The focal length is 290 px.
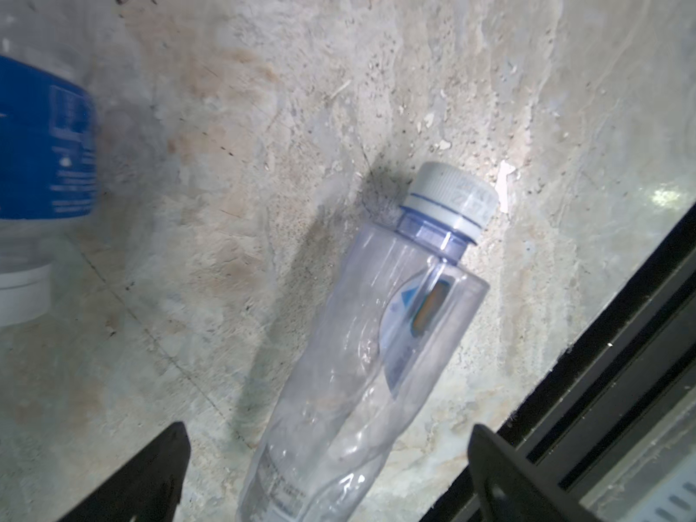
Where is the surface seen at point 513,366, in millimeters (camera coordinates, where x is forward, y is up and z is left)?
(170, -55, -92)

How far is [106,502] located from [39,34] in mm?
175

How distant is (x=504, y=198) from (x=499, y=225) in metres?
0.012

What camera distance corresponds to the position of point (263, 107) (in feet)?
0.436

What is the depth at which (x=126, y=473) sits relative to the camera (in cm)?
6.5

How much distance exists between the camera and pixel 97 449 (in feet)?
0.537

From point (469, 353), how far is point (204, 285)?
0.482 feet

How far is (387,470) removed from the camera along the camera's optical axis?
0.179 meters

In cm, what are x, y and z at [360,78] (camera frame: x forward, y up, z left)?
(13.3, 7.6, -0.5)

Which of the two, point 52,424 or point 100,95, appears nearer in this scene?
point 100,95

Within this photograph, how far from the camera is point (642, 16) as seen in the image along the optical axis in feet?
0.448

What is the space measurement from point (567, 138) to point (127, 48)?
0.202m

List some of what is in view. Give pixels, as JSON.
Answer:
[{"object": "clear bottle", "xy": [367, 361]}]

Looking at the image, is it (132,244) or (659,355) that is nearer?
(132,244)

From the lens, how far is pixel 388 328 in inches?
4.15

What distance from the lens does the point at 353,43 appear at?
13.0cm

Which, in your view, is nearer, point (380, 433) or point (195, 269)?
point (380, 433)

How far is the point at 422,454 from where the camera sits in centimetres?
17.8
